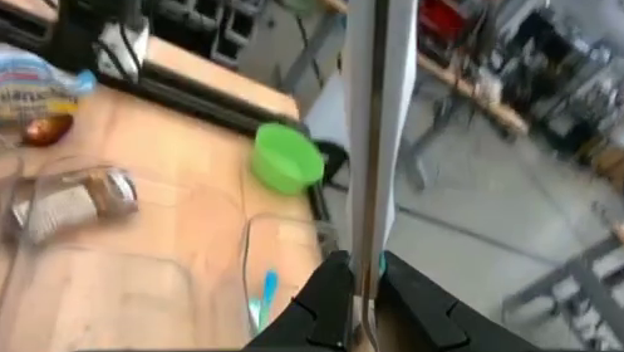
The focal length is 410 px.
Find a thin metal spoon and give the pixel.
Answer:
(365,118)

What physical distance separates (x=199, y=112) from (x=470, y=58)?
2497 millimetres

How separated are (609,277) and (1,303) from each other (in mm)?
2824

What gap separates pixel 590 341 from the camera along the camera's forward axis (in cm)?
217.5

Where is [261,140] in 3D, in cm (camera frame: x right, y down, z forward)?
(-7.5, -5.3, 61.6)

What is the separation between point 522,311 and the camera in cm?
249.4

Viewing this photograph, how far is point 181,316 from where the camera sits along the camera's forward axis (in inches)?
15.53

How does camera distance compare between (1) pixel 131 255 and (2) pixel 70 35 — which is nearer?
(1) pixel 131 255

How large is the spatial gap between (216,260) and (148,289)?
86 mm

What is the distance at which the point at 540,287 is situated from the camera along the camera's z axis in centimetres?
234.3

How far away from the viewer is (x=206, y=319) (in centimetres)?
40.7

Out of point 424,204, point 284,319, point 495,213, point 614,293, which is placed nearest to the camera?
point 284,319

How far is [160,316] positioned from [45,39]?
15.35 inches

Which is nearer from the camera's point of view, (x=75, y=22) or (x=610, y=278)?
(x=75, y=22)

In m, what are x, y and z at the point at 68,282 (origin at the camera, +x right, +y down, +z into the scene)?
(-0.217, 0.095, 0.359)

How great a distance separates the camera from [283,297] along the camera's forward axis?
1.569 ft

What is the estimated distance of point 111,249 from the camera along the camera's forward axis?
15.80 inches

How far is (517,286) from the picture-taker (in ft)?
8.890
